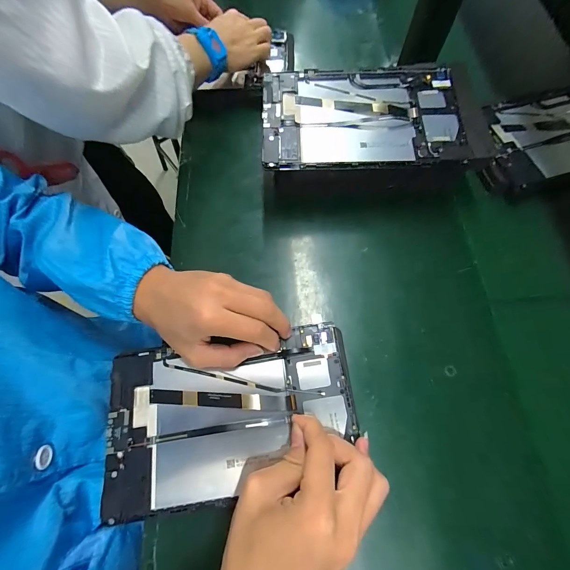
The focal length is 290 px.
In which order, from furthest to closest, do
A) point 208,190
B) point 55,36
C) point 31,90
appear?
point 208,190
point 31,90
point 55,36

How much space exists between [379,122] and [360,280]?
0.190m

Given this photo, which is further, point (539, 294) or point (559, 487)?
point (539, 294)

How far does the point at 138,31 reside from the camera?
0.933 feet

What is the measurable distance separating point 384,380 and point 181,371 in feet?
0.720

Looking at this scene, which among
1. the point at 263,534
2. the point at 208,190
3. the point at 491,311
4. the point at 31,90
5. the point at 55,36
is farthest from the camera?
the point at 208,190

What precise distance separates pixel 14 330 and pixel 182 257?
18.0cm

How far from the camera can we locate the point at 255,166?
0.441 m

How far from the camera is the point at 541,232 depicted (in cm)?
37.3

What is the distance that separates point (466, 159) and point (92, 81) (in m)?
0.391

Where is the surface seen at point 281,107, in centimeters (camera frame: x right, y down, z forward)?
(-0.4, -21.6, 35.4)

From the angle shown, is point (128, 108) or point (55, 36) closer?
point (55, 36)

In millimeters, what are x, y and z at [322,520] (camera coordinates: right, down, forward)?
(24, 153, 189)

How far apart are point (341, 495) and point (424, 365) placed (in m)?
0.172

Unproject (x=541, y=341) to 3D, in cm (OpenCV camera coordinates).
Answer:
(29.9, 6.6, 33.9)

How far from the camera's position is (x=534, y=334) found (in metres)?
0.342

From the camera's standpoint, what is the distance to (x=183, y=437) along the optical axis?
0.285 m

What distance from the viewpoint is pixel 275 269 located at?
370 mm

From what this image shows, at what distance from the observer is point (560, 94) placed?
0.443 m

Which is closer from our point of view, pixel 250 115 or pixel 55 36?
pixel 55 36

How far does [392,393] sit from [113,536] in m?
0.355

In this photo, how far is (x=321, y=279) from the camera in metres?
0.366

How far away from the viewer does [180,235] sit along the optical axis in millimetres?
395
